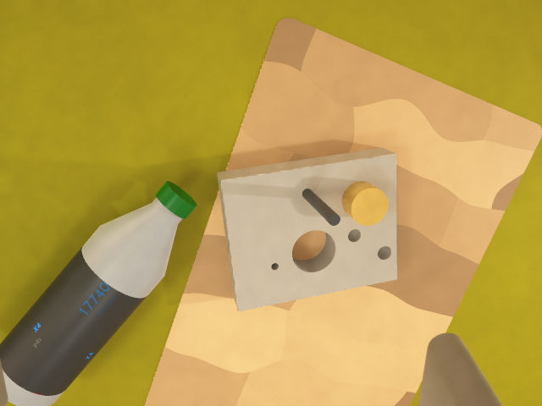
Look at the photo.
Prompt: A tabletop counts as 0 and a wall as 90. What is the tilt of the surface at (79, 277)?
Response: about 45 deg

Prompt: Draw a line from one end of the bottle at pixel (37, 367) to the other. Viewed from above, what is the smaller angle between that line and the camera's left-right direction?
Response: about 48 deg

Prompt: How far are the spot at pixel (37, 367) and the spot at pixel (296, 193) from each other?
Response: about 0.237 m

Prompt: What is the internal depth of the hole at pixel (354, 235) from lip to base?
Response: about 0.007 m

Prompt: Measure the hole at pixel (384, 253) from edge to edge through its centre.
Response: about 0.013 m

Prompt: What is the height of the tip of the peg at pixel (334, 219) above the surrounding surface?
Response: about 0.066 m

